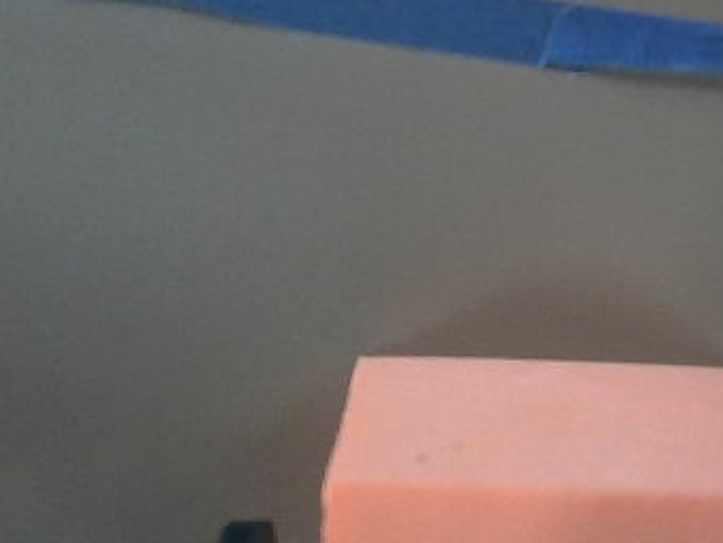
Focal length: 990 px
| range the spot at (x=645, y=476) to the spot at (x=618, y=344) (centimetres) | 6 |
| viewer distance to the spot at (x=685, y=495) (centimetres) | 9 |
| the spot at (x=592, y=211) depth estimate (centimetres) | 15 |
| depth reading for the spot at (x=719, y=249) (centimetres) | 15 |
